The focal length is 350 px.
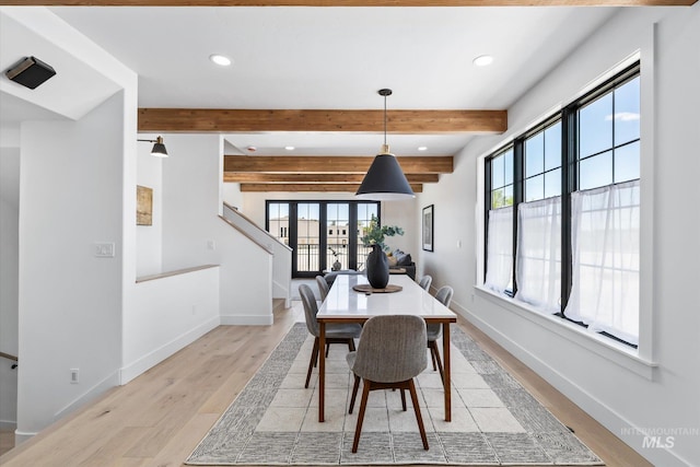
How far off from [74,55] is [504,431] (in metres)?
3.68

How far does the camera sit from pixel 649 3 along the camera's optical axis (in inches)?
65.2

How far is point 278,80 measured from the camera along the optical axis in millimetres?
3023

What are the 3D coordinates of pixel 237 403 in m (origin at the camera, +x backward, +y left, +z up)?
(-2.54, 0.81, -1.22)

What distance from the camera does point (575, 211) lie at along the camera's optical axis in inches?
102

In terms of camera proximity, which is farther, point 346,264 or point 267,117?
point 346,264

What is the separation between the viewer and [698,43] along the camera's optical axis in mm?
1616

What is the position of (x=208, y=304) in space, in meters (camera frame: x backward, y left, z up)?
(-4.47, 1.80, -0.90)

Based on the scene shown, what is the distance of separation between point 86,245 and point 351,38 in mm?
2598

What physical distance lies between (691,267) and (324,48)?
8.10ft

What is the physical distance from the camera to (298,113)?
12.2 ft

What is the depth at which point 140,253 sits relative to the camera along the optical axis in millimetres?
4203

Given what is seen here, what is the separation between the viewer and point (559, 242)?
282 centimetres

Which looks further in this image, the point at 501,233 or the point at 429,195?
the point at 429,195

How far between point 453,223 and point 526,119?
2.79 m

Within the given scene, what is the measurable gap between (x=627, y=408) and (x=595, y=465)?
1.38 feet

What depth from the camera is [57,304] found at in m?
2.83

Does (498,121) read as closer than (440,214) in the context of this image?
Yes

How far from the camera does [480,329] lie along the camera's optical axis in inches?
174

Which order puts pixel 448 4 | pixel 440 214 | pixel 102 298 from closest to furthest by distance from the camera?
pixel 448 4 < pixel 102 298 < pixel 440 214

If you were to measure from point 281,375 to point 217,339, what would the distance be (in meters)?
1.44

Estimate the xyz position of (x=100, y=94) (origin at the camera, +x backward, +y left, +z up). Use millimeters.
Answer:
(-2742, 1945, 1081)

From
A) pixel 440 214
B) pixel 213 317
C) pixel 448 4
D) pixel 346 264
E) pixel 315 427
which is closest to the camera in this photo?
pixel 448 4
